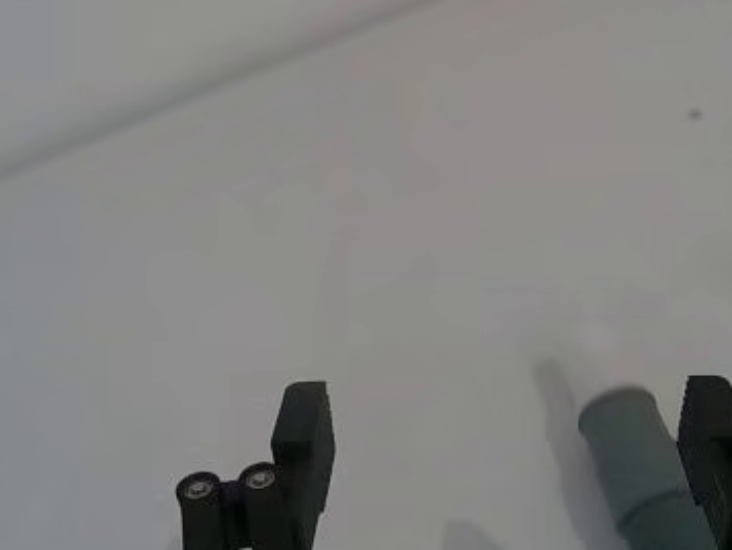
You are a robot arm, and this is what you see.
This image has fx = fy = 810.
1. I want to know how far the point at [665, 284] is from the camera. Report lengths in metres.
0.280 m
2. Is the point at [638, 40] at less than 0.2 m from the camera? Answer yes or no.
no
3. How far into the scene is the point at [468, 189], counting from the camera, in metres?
0.323 m
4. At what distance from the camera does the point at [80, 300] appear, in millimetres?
313 mm
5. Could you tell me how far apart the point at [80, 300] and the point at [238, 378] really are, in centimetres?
7.6 cm
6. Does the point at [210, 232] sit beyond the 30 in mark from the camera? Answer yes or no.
no
